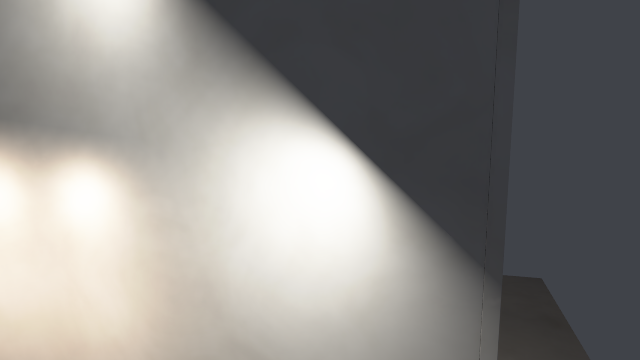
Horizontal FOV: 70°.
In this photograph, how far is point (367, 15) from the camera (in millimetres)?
1280

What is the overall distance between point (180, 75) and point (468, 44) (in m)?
0.876

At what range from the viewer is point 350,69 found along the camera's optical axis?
131.5 centimetres

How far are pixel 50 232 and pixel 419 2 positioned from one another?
4.932 ft

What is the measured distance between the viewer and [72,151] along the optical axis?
5.255 ft

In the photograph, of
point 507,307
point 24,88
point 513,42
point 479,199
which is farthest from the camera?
point 507,307

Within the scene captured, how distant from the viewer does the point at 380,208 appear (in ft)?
4.446

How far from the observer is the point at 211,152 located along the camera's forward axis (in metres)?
1.467

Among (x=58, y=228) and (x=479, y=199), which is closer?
(x=479, y=199)

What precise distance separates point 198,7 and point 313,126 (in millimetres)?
515

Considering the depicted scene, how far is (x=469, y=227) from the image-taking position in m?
1.298

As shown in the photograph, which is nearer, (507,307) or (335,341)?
(335,341)

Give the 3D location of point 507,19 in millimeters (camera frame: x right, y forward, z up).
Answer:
(492, 1193, 421)

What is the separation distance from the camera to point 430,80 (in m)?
1.264

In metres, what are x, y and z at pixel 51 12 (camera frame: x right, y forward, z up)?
(-0.907, 1.537, 0.566)

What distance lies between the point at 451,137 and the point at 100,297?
4.444 ft

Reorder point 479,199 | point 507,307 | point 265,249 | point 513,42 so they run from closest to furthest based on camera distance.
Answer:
point 513,42
point 479,199
point 265,249
point 507,307

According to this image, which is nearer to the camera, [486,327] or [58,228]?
[486,327]

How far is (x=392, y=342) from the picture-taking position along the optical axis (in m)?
1.410

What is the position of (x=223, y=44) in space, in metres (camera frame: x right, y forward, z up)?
(-0.297, 1.401, 0.417)

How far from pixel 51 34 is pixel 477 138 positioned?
1433 mm

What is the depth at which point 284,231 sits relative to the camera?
4.739ft

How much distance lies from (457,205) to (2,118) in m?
1.617
